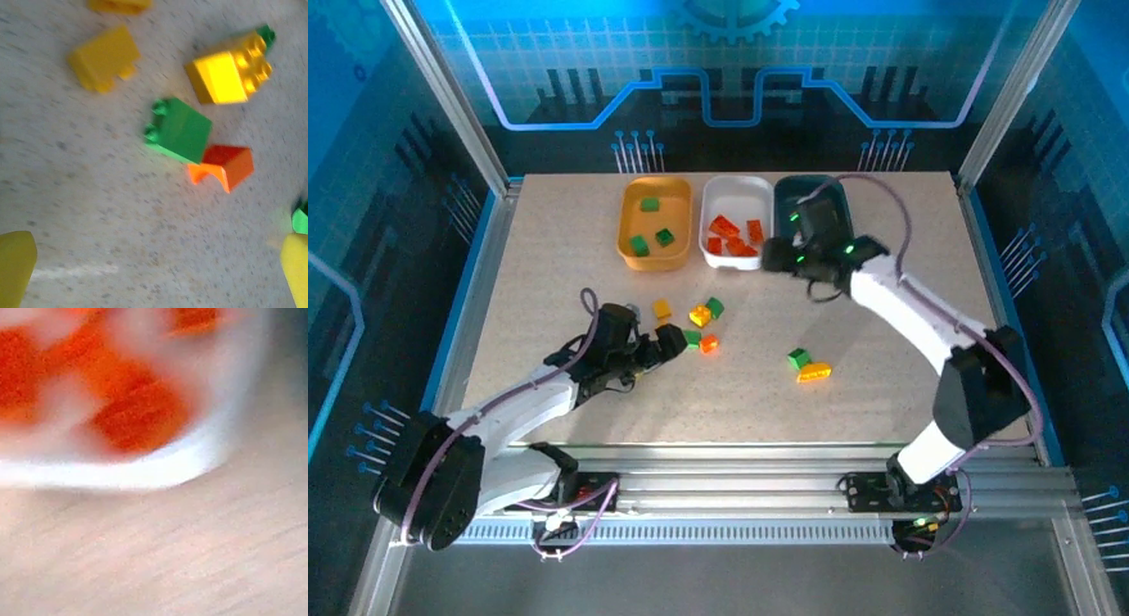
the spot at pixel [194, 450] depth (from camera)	9.1 inches.
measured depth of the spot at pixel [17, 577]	11.6 inches.
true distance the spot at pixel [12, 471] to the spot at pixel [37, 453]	2.7 inches.
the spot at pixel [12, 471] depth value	9.5 inches.
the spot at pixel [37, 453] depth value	12.1 inches.
